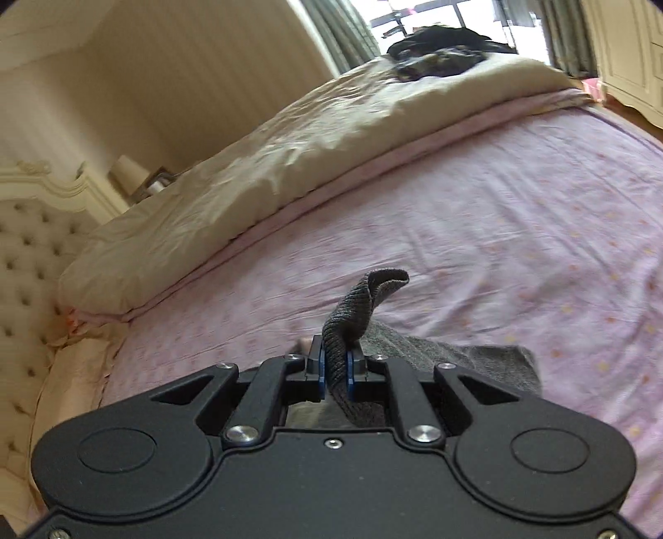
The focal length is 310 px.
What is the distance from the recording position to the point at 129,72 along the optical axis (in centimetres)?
164.2

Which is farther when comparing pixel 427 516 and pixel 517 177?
pixel 517 177

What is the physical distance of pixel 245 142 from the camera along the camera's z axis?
1089 mm

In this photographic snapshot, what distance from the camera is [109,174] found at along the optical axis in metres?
1.534

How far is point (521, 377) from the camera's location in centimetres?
25.5

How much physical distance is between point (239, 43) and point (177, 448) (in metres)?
2.247

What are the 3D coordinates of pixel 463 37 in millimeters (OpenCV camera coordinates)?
(408, -751, 713)

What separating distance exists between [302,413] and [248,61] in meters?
2.133

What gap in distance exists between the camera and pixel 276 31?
1.498 m

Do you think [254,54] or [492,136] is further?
[254,54]

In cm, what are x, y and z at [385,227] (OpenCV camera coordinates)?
(8.7, -7.8, 53.8)

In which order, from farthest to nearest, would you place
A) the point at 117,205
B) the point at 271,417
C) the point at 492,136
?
the point at 117,205
the point at 492,136
the point at 271,417

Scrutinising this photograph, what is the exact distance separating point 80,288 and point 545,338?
1223mm

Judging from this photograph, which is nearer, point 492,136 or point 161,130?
point 492,136

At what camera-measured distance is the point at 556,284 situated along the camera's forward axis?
0.310 meters

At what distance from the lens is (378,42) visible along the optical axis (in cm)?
175.4

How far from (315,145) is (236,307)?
1.327ft

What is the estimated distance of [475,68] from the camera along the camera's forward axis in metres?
0.615

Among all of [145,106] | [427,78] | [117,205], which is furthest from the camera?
[145,106]

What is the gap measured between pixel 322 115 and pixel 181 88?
5.656 ft

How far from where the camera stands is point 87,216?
1.233m

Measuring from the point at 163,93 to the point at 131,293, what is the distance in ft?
6.294

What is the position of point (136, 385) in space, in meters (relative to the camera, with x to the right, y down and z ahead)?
(-0.494, 0.279, 0.610)
